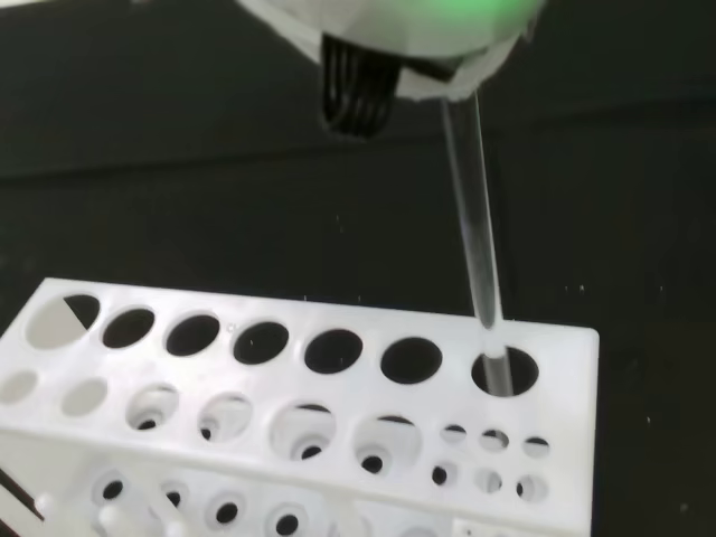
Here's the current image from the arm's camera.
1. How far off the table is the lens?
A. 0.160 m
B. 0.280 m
B
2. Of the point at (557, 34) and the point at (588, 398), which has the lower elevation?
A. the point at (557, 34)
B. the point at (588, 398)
A
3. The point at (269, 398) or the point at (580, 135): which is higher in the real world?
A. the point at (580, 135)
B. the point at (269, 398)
B
